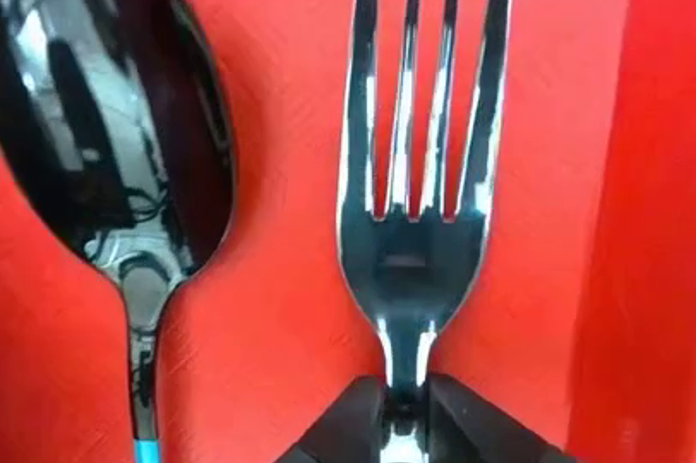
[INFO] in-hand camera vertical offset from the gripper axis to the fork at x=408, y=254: Up by 2.9 centimeters
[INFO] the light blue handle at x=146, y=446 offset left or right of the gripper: Left by 5.2 centimeters
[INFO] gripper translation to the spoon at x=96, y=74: Left by 4.7 centimeters, up by 5.8 centimeters, back by 0.8 centimeters
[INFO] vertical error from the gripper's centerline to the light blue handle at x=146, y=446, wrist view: Down by 1.3 centimeters
